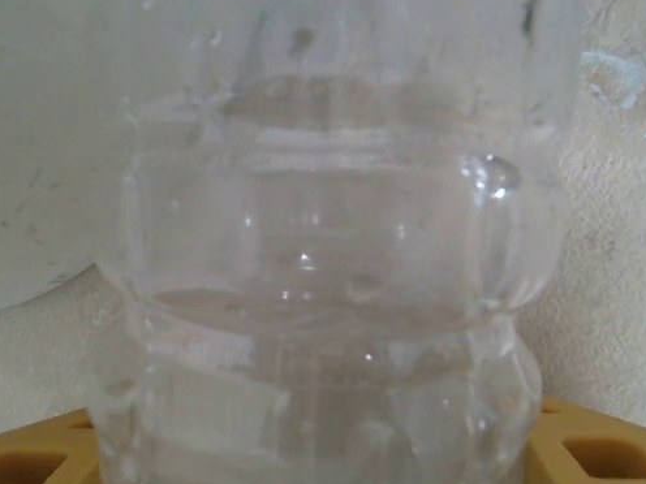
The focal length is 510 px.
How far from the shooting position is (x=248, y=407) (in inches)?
2.42

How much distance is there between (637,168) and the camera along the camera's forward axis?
0.09 meters

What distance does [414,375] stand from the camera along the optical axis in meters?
0.06

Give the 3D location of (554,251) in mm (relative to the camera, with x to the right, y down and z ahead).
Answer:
(42, 2, 94)

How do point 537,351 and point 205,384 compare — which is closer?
point 205,384

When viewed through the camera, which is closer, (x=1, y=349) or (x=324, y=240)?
(x=324, y=240)

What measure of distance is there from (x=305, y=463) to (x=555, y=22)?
8.8 cm

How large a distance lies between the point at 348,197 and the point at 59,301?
102 mm

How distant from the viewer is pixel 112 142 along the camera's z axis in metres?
0.09

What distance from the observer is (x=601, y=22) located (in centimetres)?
9.1

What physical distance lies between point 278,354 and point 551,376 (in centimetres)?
5.9

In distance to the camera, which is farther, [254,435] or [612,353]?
[612,353]

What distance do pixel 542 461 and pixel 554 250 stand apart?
0.04 meters

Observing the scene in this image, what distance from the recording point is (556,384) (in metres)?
0.10

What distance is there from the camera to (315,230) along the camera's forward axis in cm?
6.6

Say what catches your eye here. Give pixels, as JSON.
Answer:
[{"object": "clear ribbed bottle", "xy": [327, 255]}]

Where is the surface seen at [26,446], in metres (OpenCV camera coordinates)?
(-0.043, 0.029, 0.071)

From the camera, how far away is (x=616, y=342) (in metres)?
0.09
